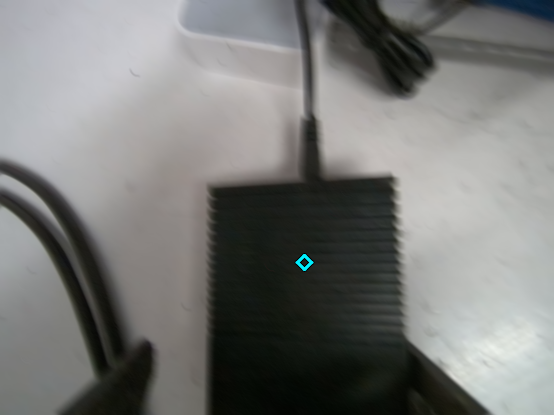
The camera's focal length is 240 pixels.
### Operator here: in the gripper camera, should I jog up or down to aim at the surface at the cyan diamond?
up

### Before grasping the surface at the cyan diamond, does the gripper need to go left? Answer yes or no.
no

